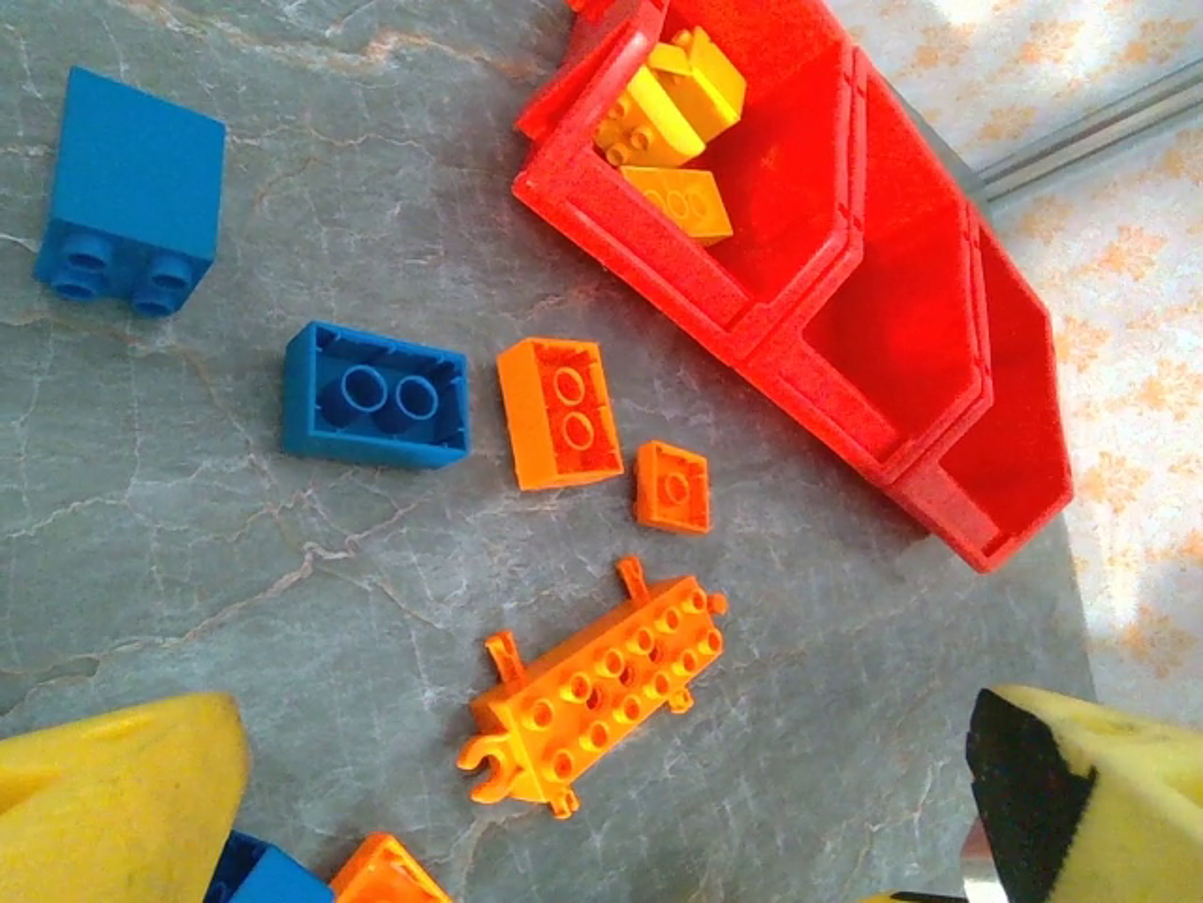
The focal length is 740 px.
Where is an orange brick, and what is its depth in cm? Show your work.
Location: (553, 377)
Endpoints: (547, 339), (572, 484)
Span in pixels = sqrt((572 - 547)^2 + (484 - 339)^2) = 147 px
Actual span: about 5.0 cm
Depth = focal length * actual span / span in pixels = 740 * 5.0 / 147 = 25.2 cm
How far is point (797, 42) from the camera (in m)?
0.357
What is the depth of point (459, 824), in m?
0.211
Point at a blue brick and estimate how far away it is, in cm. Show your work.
Location: (136, 202)
Endpoints: (118, 297), (153, 98)
Span in pixels = sqrt((153 - 118)^2 + (297 - 98)^2) = 202 px
Actual span: about 4.7 cm
Depth = focal length * actual span / span in pixels = 740 * 4.7 / 202 = 17.2 cm
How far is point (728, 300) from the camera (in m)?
0.298
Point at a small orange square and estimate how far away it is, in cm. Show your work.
Location: (670, 475)
Endpoints: (672, 446), (672, 531)
Span in pixels = 531 - 446 = 85 px
Actual span: about 3.5 cm
Depth = focal length * actual span / span in pixels = 740 * 3.5 / 85 = 30.5 cm
